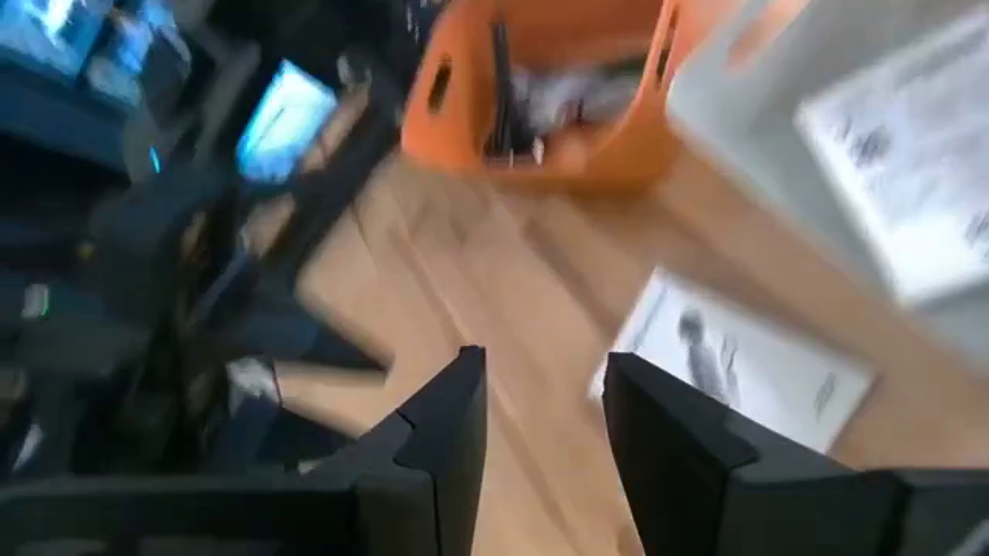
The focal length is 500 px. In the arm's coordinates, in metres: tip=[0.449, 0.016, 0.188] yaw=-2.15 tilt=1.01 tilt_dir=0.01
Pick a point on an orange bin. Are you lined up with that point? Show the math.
Orange bin: at (609, 156)
Where the gripper would land if lowered straight down: (782, 439)
Gap right in the picture ≈ -0.044 m
Gap up in the picture ≈ 0.152 m
Picture right, in the arm's axes = (cos(yaw), sin(yaw)) = (cos(-2.15), sin(-2.15)) = (-0.547, -0.837)
Picture up, in the arm's axes = (-sin(yaw), cos(yaw)) = (0.837, -0.547)
Move = gap right × picture right + gap up × picture up = -0.044 × (-0.547, -0.837) + 0.152 × (0.837, -0.547) = (0.151, -0.046) m
Goal = tip + move = (0.449, 0.016) + (0.151, -0.046) = (0.600, -0.030) m
Distance to move = √(0.151² + (-0.046)²) = 0.158 m
Lined up (within 0.02 m)? 0.158 ≥ 0.02, so no
